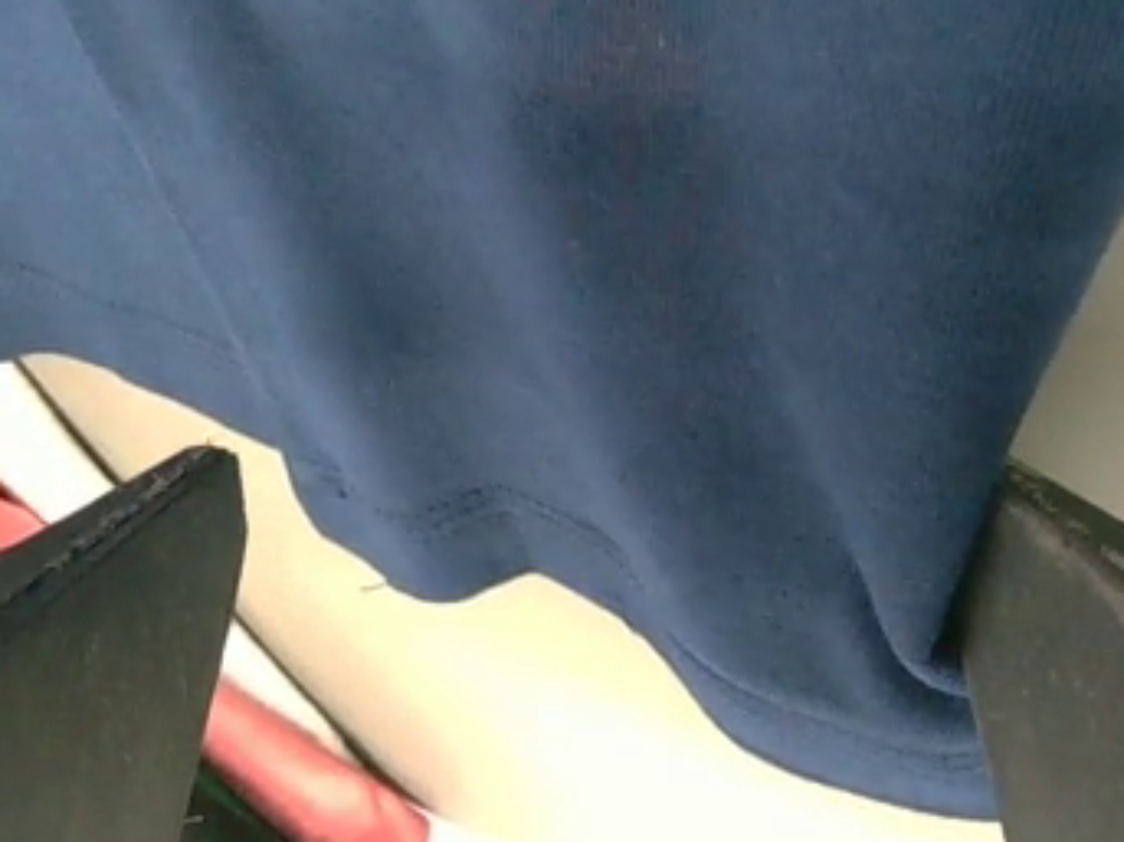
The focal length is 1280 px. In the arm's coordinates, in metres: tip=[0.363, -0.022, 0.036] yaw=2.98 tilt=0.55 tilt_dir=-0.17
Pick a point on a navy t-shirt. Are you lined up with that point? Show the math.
Navy t-shirt: pixel (499, 18)
Where the gripper would land: (625, 427)
Error right in the picture ≈ -0.016 m
Error up in the picture ≈ 0.051 m
Picture right, in the arm's axes = (cos(yaw), sin(yaw)) = (cos(2.98), sin(2.98)) = (-0.987, 0.161)
Picture up, in the arm's axes = (-sin(yaw), cos(yaw)) = (-0.161, -0.987)
Move = error right · picture right + error up · picture up = -0.016 · (-0.987, 0.161) + 0.051 · (-0.161, -0.987) = (0.008, -0.053) m
Goal = tip + move = (0.363, -0.022) + (0.008, -0.053) = (0.371, -0.075) m
Distance to move = √(0.008² + (-0.053)²) = 0.054 m
Lined up (within 0.02 m)? 0.054 ≥ 0.02, so no
